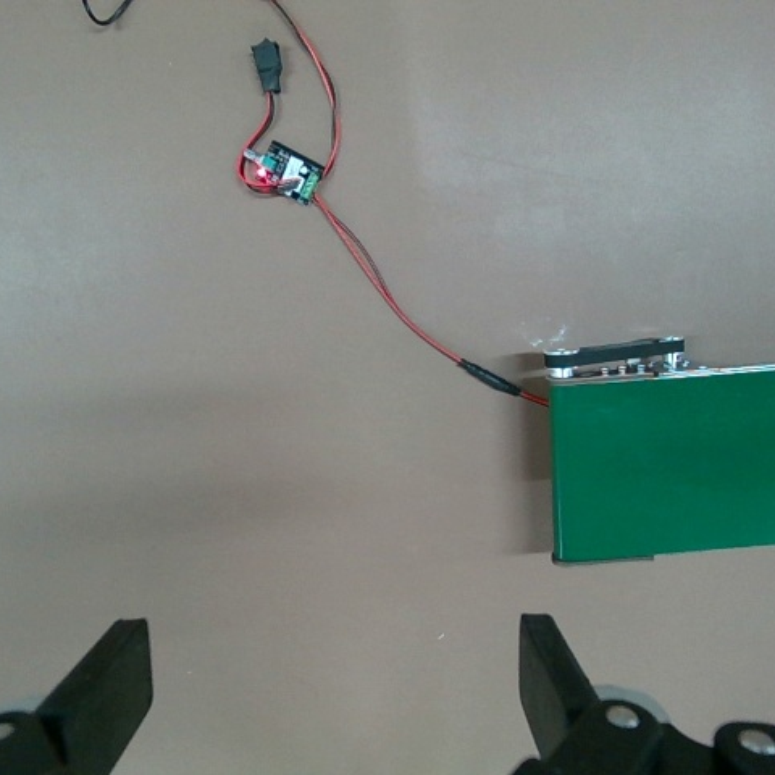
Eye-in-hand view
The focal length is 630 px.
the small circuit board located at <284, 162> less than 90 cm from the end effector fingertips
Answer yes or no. Yes
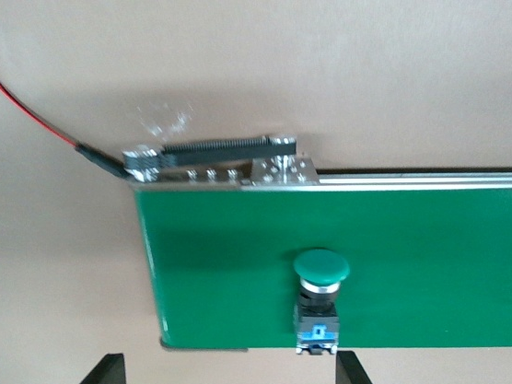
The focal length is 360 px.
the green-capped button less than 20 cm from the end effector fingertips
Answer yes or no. Yes
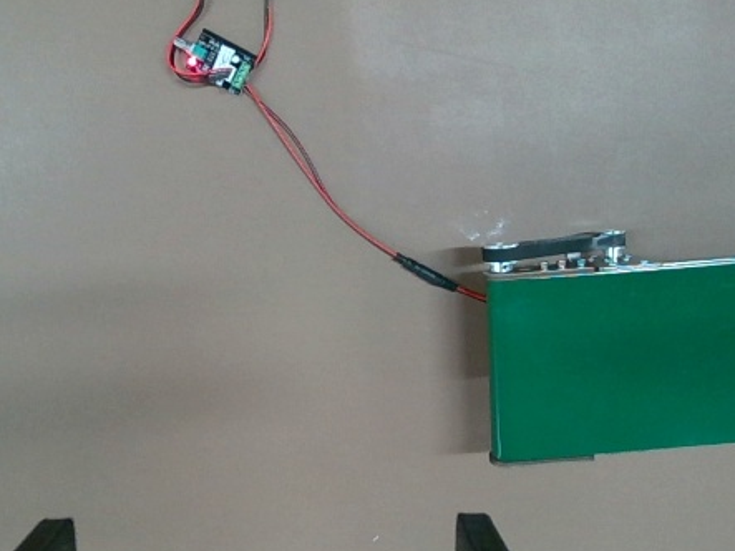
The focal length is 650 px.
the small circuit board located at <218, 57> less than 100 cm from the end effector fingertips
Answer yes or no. Yes
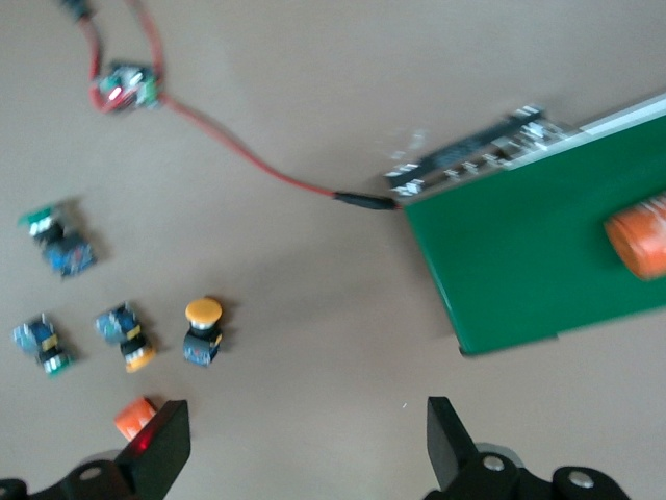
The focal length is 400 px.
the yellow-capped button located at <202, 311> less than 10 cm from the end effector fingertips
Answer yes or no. No
